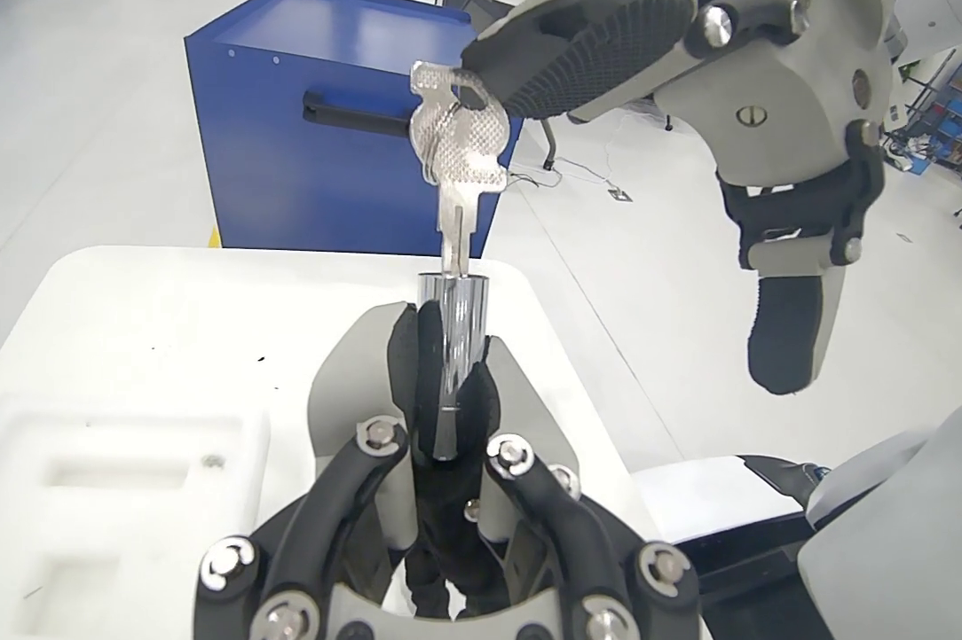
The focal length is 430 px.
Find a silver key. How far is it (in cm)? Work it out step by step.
Pixel: (458, 144)
Edge pixels: (456, 276), (460, 69)
Apparent size = sqrt((460 - 456)^2 + (276 - 69)^2) = 207 px
Real size: about 5.4 cm
Depth = focal length * real size / apparent size = 430 * 5.4 / 207 = 11.2 cm
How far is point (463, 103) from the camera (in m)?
0.112
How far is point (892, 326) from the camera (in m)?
2.066
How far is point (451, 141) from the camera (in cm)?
11.4
